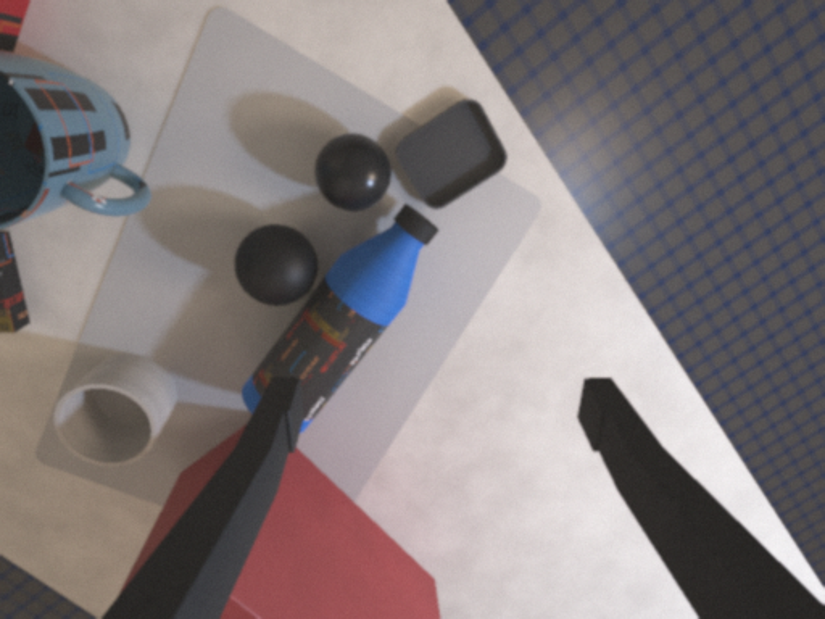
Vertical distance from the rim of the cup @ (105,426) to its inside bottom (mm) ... 46
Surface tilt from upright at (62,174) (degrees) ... 0
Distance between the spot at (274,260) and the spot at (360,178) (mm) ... 76
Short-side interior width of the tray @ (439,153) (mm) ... 52
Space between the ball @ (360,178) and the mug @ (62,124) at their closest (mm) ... 102
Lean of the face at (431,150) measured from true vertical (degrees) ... 90
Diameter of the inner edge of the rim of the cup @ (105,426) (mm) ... 62
